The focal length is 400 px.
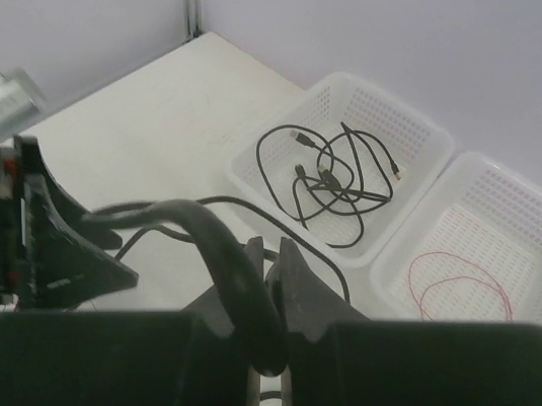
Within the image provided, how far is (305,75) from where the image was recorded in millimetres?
838

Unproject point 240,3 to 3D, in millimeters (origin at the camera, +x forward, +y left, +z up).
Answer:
(837, 65, 425)

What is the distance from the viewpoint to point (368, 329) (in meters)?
0.033

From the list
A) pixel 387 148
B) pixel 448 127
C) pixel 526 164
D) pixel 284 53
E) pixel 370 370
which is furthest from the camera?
pixel 284 53

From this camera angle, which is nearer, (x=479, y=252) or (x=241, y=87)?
(x=479, y=252)

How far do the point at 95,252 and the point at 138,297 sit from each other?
313 millimetres

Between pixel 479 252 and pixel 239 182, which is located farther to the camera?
pixel 479 252

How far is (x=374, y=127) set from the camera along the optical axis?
0.768m

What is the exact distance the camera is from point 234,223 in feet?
2.177

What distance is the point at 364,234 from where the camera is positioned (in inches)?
26.29

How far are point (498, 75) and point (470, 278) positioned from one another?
32.5 cm

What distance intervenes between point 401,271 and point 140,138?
0.525m

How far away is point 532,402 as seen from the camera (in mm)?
29

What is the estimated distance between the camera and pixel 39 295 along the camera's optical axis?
0.895 ft

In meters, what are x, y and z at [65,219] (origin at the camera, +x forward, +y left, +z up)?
(0.333, 0.173, -0.014)

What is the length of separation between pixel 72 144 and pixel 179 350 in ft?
2.548

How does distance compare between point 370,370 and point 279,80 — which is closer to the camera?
point 370,370

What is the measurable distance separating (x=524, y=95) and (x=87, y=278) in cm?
62.7

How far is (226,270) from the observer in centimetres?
8.1

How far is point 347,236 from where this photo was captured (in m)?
0.665

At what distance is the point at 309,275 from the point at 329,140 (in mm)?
706

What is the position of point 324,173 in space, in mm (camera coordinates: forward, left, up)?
(713, -97, 53)

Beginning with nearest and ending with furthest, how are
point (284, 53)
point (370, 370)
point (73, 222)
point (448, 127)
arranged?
point (370, 370) < point (73, 222) < point (448, 127) < point (284, 53)
